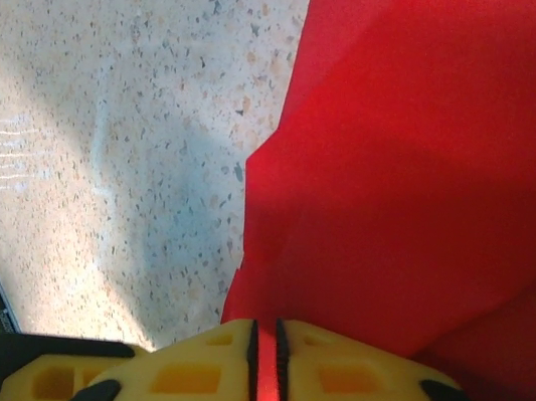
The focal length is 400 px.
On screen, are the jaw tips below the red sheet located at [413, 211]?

Yes.

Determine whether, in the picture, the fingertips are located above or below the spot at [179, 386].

The fingertips appear above the spot at [179, 386] in the picture.

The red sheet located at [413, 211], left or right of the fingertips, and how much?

Should be 2.4 centimeters to the right.

